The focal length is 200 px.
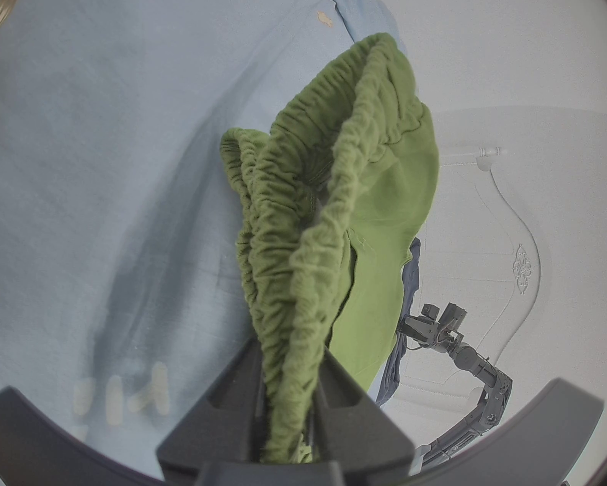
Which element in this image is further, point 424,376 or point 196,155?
point 424,376

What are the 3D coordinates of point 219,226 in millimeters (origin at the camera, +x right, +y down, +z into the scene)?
(-39, -7, 86)

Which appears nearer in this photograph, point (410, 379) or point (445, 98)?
point (410, 379)

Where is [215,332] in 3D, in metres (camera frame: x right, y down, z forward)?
(-0.042, 0.044, 0.087)

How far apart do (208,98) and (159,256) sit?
0.244 ft

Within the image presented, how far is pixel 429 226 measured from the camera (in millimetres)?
1003

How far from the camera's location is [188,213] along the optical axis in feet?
0.239

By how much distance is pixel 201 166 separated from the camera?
75 mm

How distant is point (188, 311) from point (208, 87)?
0.105 meters

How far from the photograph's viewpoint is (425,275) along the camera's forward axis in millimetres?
935

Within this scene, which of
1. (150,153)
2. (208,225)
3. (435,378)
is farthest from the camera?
(435,378)

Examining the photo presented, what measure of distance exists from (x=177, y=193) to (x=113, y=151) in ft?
0.095

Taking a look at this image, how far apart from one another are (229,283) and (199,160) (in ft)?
0.196

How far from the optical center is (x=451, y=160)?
1024mm

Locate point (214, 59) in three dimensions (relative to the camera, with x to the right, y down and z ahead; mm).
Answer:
(-43, -93, 70)

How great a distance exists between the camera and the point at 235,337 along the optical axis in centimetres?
9.8

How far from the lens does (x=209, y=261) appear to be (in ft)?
0.273

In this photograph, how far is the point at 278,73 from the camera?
111mm

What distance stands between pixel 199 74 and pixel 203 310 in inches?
4.36

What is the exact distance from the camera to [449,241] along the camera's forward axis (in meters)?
0.914

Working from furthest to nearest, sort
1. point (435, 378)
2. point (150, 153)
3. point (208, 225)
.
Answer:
point (435, 378), point (208, 225), point (150, 153)

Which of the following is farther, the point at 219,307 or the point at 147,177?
the point at 219,307

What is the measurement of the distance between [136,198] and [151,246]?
18 millimetres
